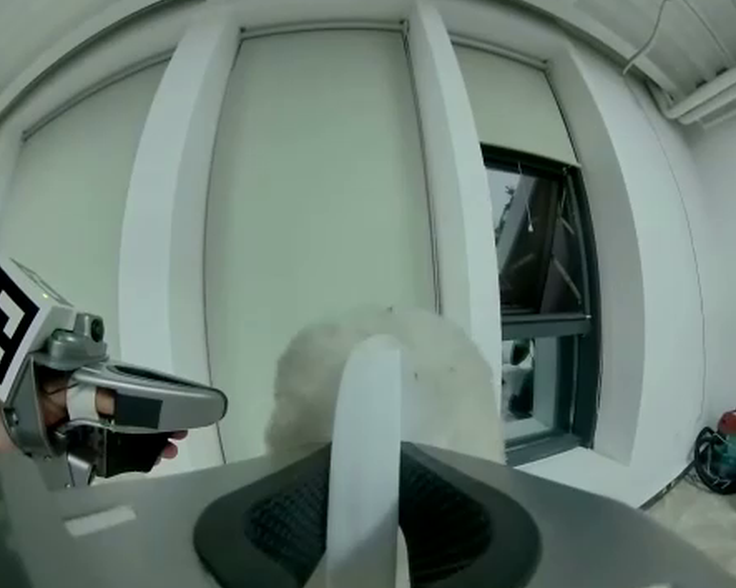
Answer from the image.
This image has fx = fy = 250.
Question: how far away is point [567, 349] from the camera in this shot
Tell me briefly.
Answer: Roughly 110.3 centimetres.

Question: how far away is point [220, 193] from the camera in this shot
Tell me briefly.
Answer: Roughly 82.5 centimetres.

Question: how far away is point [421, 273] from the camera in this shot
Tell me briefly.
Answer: Roughly 82.9 centimetres.

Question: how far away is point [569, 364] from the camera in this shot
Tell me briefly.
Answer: Roughly 108.4 centimetres.

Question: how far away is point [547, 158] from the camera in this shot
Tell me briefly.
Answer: Roughly 97.0 centimetres.

